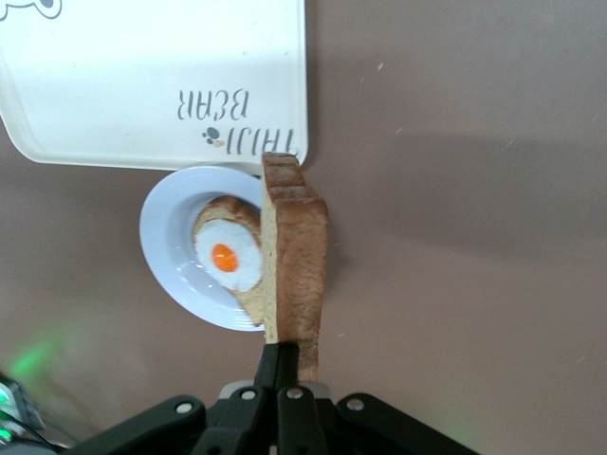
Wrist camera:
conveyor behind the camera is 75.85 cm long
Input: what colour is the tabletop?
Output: greyish brown
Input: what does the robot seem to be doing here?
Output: assembling a fried egg sandwich
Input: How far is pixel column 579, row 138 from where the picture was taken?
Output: 31.3 centimetres
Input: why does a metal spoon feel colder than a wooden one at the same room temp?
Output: Metal conducts heat away from your hand faster than wood does.
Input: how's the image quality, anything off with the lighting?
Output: It's a bit soft and dim, with a green glow at the lower left.
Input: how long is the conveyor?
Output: 75.85 cm
